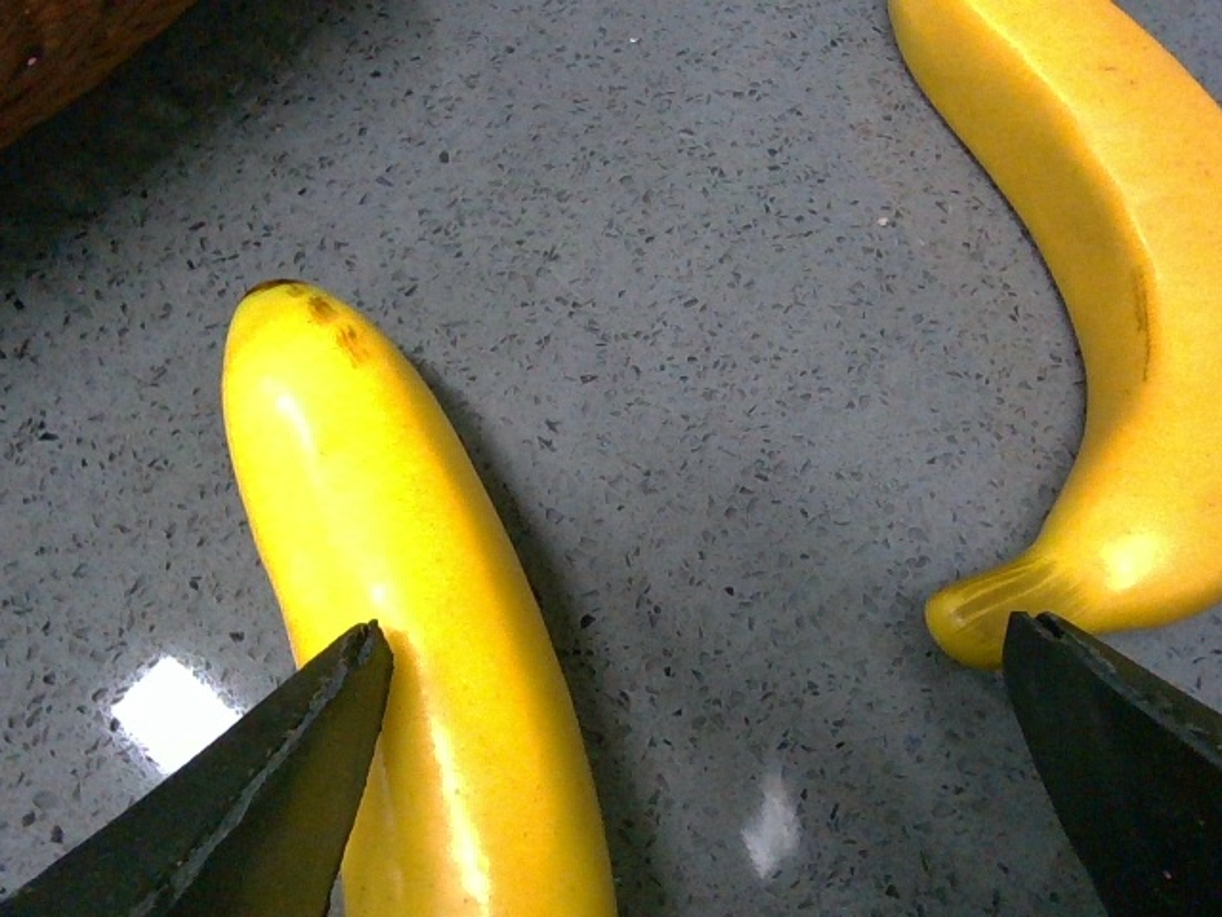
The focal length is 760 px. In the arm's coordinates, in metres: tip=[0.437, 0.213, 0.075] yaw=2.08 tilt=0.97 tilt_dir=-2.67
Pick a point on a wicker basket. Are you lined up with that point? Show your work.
Wicker basket: at (62, 46)
Spot straight below the gripper: (638, 692)
Offset right in the image: about -0.120 m
Offset up in the image: about 0.116 m
Image right, in the arm's axes = (cos(yaw), sin(yaw)) = (cos(2.08), sin(2.08)) = (-0.487, 0.873)
Image up, in the arm's axes = (-sin(yaw), cos(yaw)) = (-0.873, -0.487)
Move = offset right * image right + offset up * image up = -0.120 * (-0.487, 0.873) + 0.116 * (-0.873, -0.487) = (-0.043, -0.161) m
Goal = tip + move = (0.437, 0.213) + (-0.043, -0.161) = (0.394, 0.052) m
Distance to move = sqrt((-0.043)^2 + (-0.161)^2) = 0.167 m
Lined up (within 0.02 m)? 0.167 >= 0.02, so no
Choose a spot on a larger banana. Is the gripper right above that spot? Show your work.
Larger banana: at (1083, 119)
Spot straight below the gripper: (638, 692)
Offset right in the image: about 0.092 m
Offset up in the image: about 0.116 m
Image right, in the arm's axes = (cos(yaw), sin(yaw)) = (cos(2.08), sin(2.08)) = (-0.487, 0.873)
Image up, in the arm's axes = (-sin(yaw), cos(yaw)) = (-0.873, -0.487)
Move = offset right * image right + offset up * image up = 0.092 * (-0.487, 0.873) + 0.116 * (-0.873, -0.487) = (-0.146, 0.024) m
Goal = tip + move = (0.437, 0.213) + (-0.146, 0.024) = (0.291, 0.237) m
Distance to move = sqrt((-0.146)^2 + 0.024^2) = 0.148 m
Lined up (within 0.02 m)? 0.148 >= 0.02, so no
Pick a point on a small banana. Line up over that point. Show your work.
Small banana: at (375, 524)
Spot straight below the gripper: (638, 692)
Offset right in the image: about -0.043 m
Offset up in the image: about 0.017 m
Image right, in the arm's axes = (cos(yaw), sin(yaw)) = (cos(2.08), sin(2.08)) = (-0.487, 0.873)
Image up, in the arm's axes = (-sin(yaw), cos(yaw)) = (-0.873, -0.487)
Move = offset right * image right + offset up * image up = -0.043 * (-0.487, 0.873) + 0.017 * (-0.873, -0.487) = (0.006, -0.046) m
Goal = tip + move = (0.437, 0.213) + (0.006, -0.046) = (0.443, 0.167) m
Distance to move = sqrt(0.006^2 + (-0.046)^2) = 0.046 m
Lined up already (within 0.02 m)? 0.046 >= 0.02, so no
